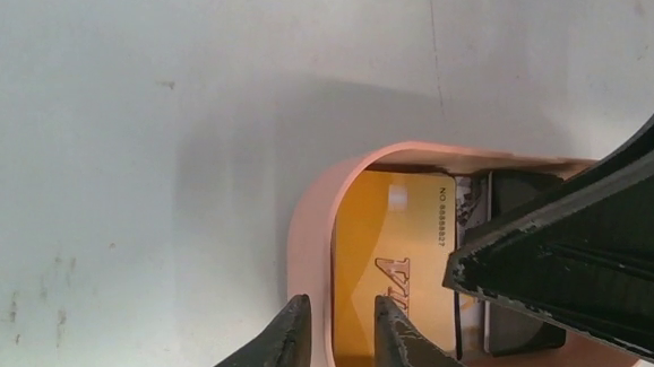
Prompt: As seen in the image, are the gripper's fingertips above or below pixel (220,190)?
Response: below

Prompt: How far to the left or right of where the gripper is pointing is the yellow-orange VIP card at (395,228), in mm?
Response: right by 22 millimetres

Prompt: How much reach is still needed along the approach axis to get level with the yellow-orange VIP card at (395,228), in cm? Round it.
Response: 5 centimetres

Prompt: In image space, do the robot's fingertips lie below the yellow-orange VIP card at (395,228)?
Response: yes

